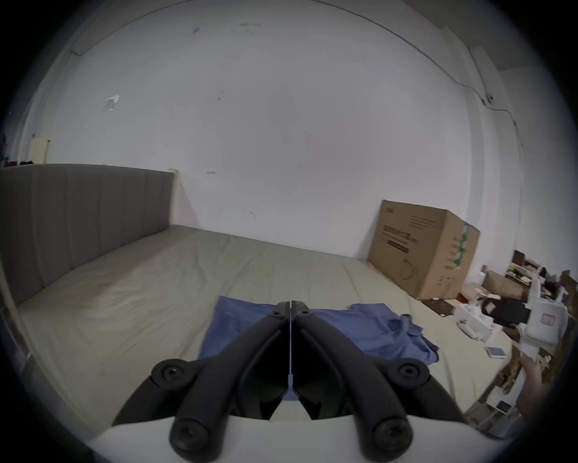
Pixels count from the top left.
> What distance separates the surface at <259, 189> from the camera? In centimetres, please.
108.4 centimetres.
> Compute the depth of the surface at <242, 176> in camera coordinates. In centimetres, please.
Somewhere near 105.1 centimetres.
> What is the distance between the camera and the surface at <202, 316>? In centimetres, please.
36.3 centimetres.
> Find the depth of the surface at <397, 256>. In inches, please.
Approximately 36.9 inches.
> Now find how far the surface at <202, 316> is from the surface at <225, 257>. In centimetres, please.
The distance is about 40.6 centimetres.
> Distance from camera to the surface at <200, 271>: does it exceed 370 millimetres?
Yes
